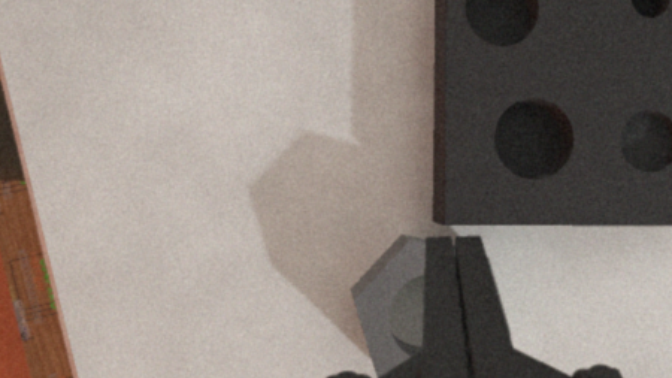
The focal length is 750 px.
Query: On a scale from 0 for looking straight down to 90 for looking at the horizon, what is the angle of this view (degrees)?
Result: 2
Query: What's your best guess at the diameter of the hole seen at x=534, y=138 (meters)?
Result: 0.023
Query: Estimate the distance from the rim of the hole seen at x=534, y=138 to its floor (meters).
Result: 0.011
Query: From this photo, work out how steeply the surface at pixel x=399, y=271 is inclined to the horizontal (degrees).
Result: 0
